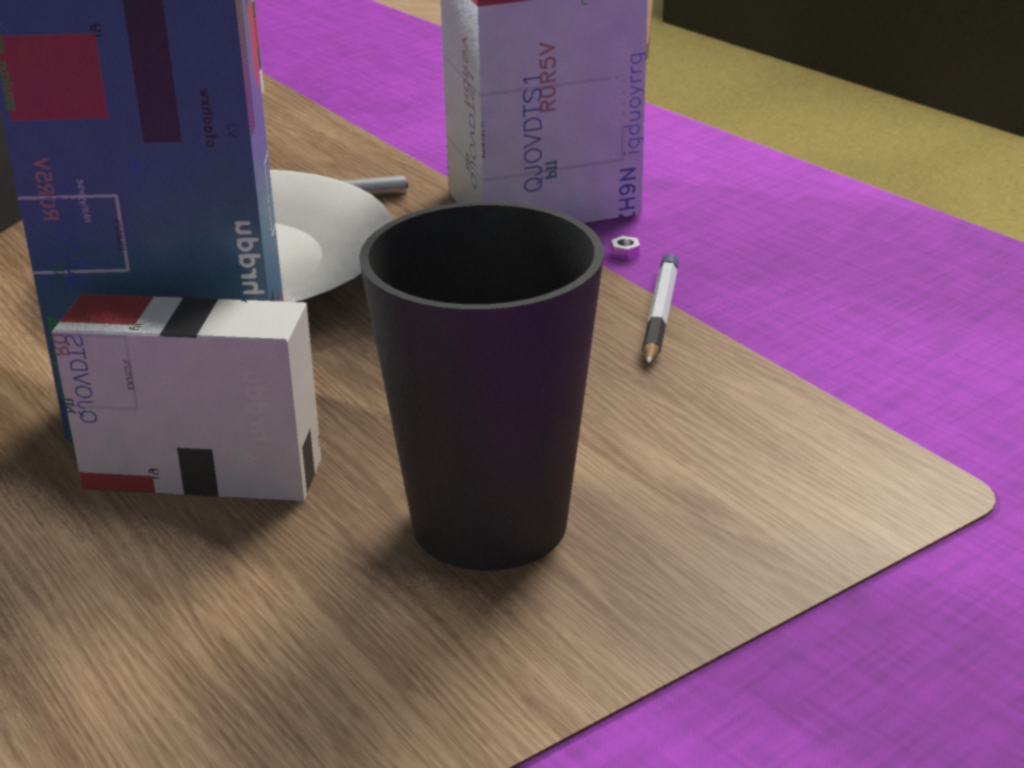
1. the box at 190,395 vs the pencil at 660,307, which is further away
the pencil
2. The cup at 485,371 or the nut at 625,248: which one is farther away from the camera?
the nut
3. Please determine whether point 374,452 is closer to the camera than point 818,57. (Y/N)
Y
4. How far is it from the pencil at 660,307 over to the nut at 625,248? Use mm. No need to be exact.
68 mm
5. Report the depth value at point 428,26. Use mm. No need to be exact.
1081 mm
6. Camera distance of point 235,84? Use mm. No need to be exact.
547 mm
7. If I'm looking through this camera, how far away is point 483,194? Use mm. No need to be exact.
764 mm
